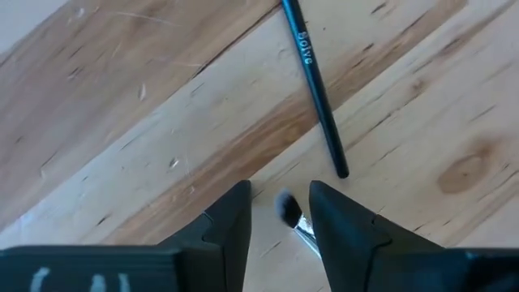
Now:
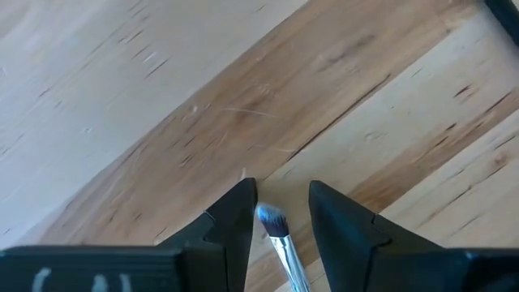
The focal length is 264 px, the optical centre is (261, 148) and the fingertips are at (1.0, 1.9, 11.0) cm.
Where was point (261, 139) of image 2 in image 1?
[162, 51]
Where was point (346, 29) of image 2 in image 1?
out of view
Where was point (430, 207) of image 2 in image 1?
[350, 135]
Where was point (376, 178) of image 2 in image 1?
[291, 102]
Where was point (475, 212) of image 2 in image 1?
[394, 142]
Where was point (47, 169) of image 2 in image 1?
out of view
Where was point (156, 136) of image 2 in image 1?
[35, 42]
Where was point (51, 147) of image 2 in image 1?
out of view
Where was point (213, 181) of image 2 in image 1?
[108, 98]
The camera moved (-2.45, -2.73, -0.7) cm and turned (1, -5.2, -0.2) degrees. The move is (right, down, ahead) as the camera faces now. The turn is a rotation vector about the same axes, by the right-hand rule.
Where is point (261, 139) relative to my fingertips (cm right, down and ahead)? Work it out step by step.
In image 1: (162, 51)
Lens distortion: small
With the camera's turn undone = (162, 51) rotated by (-1, 5.2, 0.2) degrees = (189, 59)
Disparity in y = 59 - 139 = -80 px
Pixels from centre = 59 - 148 = -89 px
Depth = (focal length · move down - pixels from centre · move ahead) / disparity = (264 · (-2.73) - (-89) · (-0.7)) / (-80) = (-720.72 - 62.3) / (-80) = -783.02 / (-80) = 9.8 cm
Right of the camera = (x - centre x) · depth / focal length = (261 - 261) · 9.8 / 264 = 0.0 cm
Down from the camera = (y - centre y) · depth / focal length = (139 - 148) · 9.8 / 264 = -0.3 cm
From the fingertips = (right, down, depth) - fingertips = (0.0, -0.3, 9.8) - (1.0, 1.9, 11.0) = (-1.0, -2.2, -1.2) cm
Would closing now pinch that exact spot? no
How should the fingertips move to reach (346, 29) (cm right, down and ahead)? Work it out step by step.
In image 1: out of view, so can't triangulate
Depth ≈ 9.0 cm
Right of the camera = (x - centre x) · depth / focal length = (346 - 261) · 9.0 / 264 = 2.9 cm
Down from the camera = (y - centre y) · depth / focal length = (29 - 148) · 9.0 / 264 = -4.1 cm
From the fingertips = (right, down, depth) - fingertips = (2.9, -4.1, 9.0) - (1.0, 1.9, 11.0) = (1.9, -6.0, -2.0) cm
Would closing now pinch that exact spot? no
